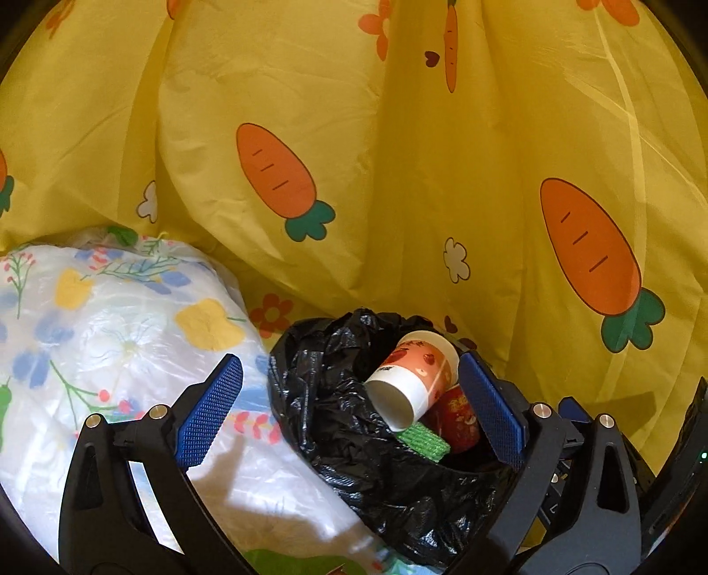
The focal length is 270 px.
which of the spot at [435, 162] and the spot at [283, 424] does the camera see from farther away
the spot at [435, 162]
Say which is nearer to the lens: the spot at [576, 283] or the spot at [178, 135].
the spot at [576, 283]
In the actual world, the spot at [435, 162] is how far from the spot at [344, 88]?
approximately 17.5 centimetres
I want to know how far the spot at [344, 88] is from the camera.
approximately 23.3 centimetres
